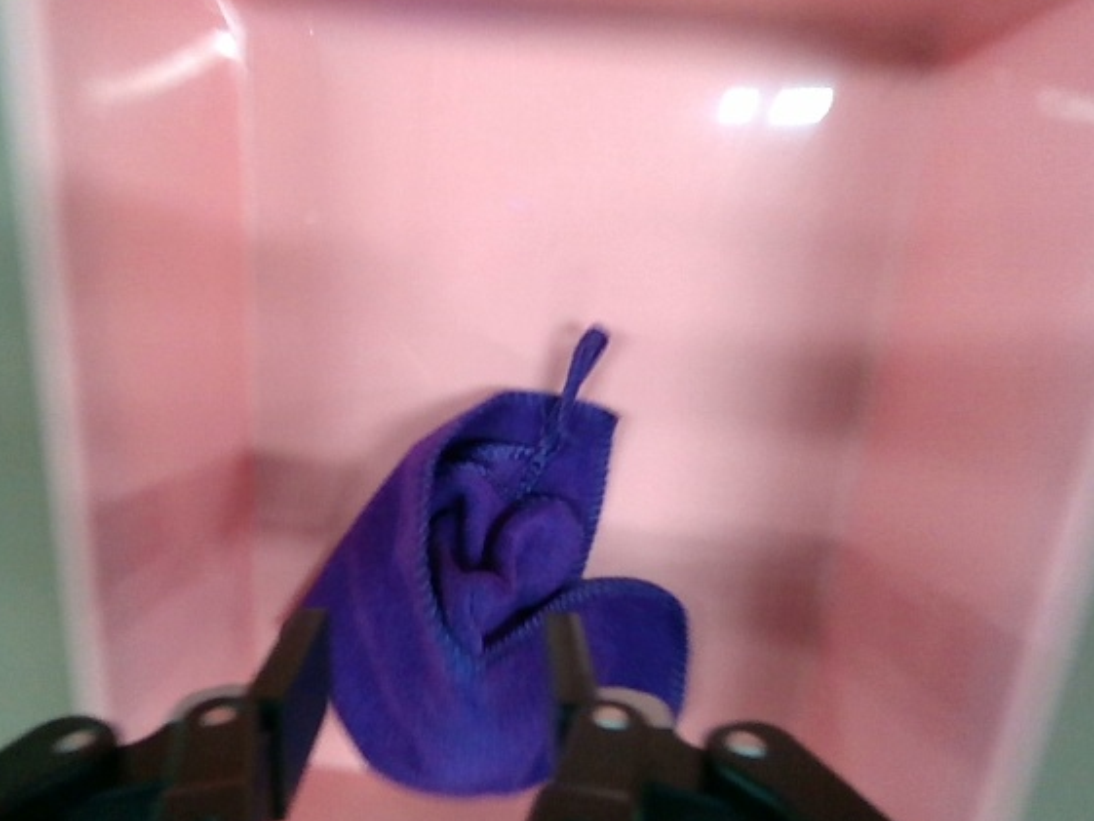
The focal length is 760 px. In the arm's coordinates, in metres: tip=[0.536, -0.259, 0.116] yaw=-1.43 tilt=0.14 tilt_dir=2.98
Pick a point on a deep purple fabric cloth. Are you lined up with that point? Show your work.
Deep purple fabric cloth: pixel (470, 543)
Spot straight below the gripper: (464, 505)
Error right in the image ≈ 0.001 m
Error up in the image ≈ -0.011 m
Image right, in the arm's axes = (cos(yaw), sin(yaw)) = (cos(-1.43), sin(-1.43)) = (0.140, -0.990)
Image up, in the arm's axes = (-sin(yaw), cos(yaw)) = (0.990, 0.140)
Move = error right × image right + error up × image up = 0.001 × (0.140, -0.990) + (-0.011) × (0.990, 0.140) = (-0.011, -0.003) m
New position = tip + move = (0.536, -0.259) + (-0.011, -0.003) = (0.525, -0.262) m
Distance to move = √((-0.011)² + (-0.003)²) = 0.011 m
Lined up (within 0.02 m)? 0.011 < 0.02, so yes
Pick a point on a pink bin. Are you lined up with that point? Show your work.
Pink bin: pixel (353, 153)
Spot straight below the gripper: (464, 505)
Error right in the image ≈ -0.037 m
Error up in the image ≈ 0.108 m
Image right, in the arm's axes = (cos(yaw), sin(yaw)) = (cos(-1.43), sin(-1.43)) = (0.140, -0.990)
Image up, in the arm's axes = (-sin(yaw), cos(yaw)) = (0.990, 0.140)
Move = error right × image right + error up × image up = -0.037 × (0.140, -0.990) + 0.108 × (0.990, 0.140) = (0.102, 0.052) m
New position = tip + move = (0.536, -0.259) + (0.102, 0.052) = (0.638, -0.207) m
Distance to move = √(0.102² + 0.052²) = 0.114 m
Lined up (within 0.02 m)? 0.114 ≥ 0.02, so no
